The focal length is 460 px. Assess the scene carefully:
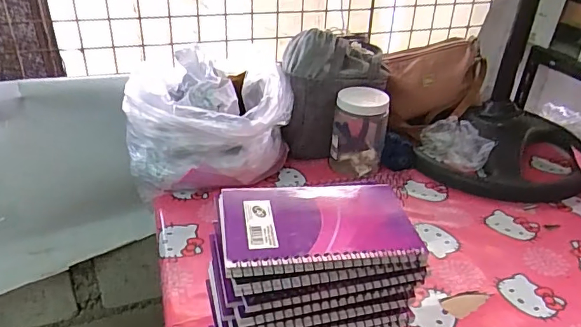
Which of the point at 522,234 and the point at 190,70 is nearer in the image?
the point at 522,234

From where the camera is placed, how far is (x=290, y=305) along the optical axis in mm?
298

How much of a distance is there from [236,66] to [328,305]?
0.72 m

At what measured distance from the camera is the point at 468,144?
93.1 centimetres

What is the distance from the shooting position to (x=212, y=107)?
31.59 inches

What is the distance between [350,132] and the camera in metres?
0.89

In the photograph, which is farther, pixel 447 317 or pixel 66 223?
pixel 66 223

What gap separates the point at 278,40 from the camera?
100.4 centimetres

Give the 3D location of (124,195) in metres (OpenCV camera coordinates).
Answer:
(-0.353, 0.068, 0.989)

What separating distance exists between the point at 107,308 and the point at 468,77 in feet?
3.24

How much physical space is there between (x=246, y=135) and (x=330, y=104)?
0.653ft

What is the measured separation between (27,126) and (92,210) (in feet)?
0.70

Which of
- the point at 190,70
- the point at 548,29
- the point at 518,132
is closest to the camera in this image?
the point at 190,70

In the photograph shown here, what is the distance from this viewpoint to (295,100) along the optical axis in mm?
900

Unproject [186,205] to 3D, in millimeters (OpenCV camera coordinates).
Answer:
(-183, 73, 818)

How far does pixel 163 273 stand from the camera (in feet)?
2.20

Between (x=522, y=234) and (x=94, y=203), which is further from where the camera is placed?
(x=94, y=203)

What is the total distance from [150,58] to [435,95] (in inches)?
23.83

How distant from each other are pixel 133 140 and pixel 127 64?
168 mm

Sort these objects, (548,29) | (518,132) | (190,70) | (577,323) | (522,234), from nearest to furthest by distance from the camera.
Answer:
(577,323) → (522,234) → (190,70) → (518,132) → (548,29)

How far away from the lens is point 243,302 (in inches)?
11.59

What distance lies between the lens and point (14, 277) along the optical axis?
0.96 metres

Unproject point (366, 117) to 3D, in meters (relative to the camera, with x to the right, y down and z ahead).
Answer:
(0.141, -0.085, 0.859)
